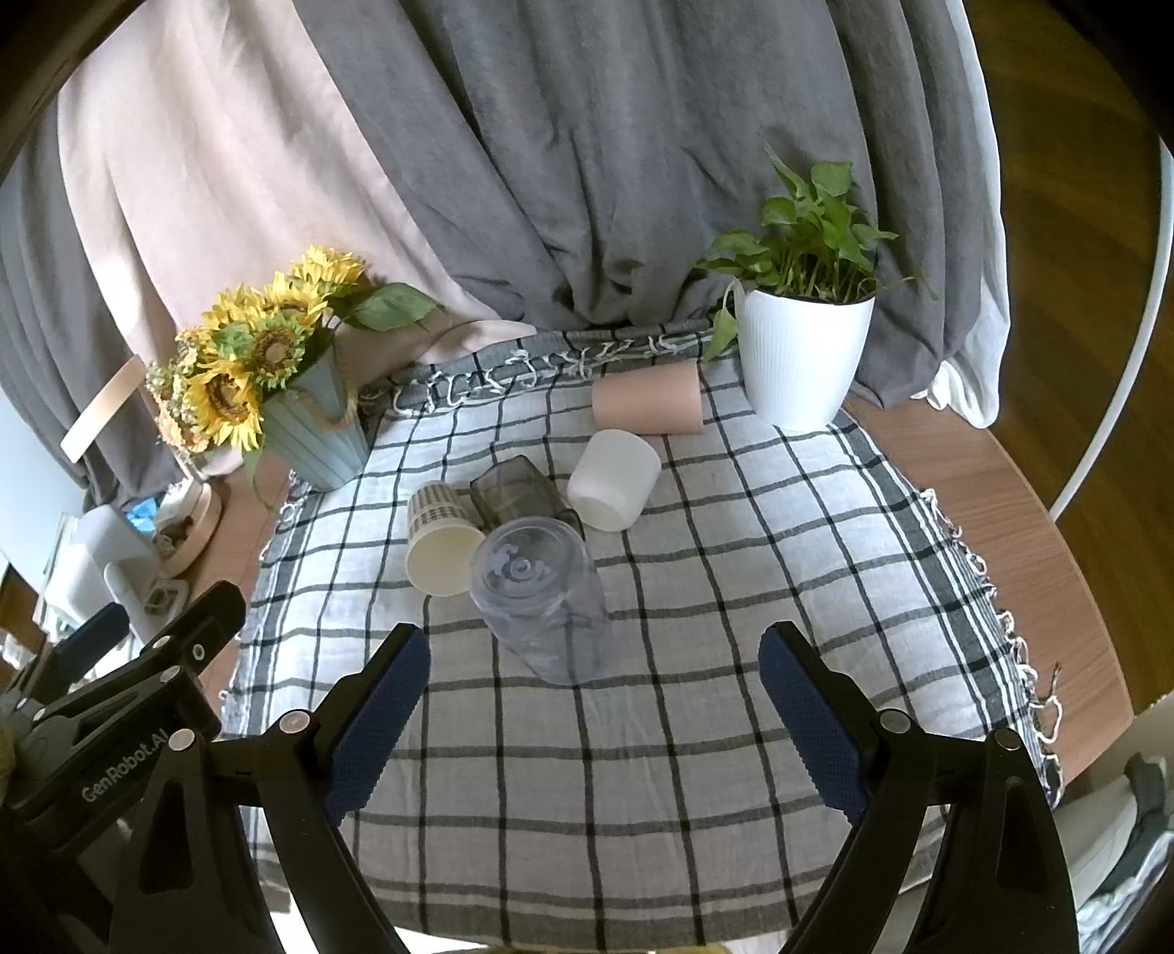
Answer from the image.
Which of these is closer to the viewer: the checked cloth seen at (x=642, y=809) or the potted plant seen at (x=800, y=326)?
The checked cloth.

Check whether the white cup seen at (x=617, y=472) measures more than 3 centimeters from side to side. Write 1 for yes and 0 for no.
1

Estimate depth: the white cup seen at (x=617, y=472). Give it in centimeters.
Depth: 35.6 centimeters.

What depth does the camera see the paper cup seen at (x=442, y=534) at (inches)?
The paper cup seen at (x=442, y=534) sits about 13.1 inches away.

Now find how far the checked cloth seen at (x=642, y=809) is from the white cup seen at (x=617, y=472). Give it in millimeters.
It's about 249 millimeters.

